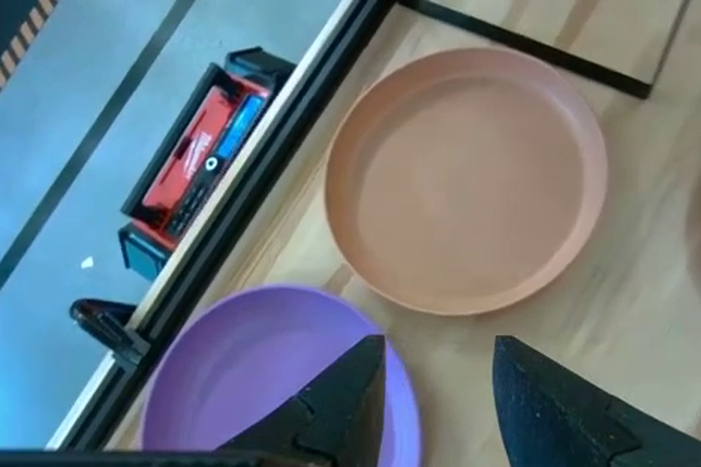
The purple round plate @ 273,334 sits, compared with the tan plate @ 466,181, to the left in the photo.
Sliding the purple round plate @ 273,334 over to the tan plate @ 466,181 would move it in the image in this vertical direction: up.
